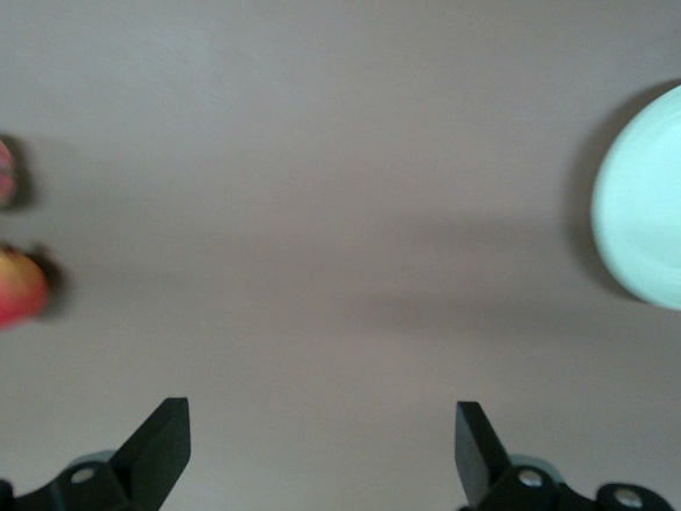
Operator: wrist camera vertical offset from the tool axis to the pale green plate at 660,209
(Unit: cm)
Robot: up: 6.3
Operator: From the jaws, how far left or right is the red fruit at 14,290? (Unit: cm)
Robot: left: 31.8
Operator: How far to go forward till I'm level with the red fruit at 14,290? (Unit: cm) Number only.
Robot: 27.4
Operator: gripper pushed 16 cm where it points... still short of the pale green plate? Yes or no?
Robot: yes
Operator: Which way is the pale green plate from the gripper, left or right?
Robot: right
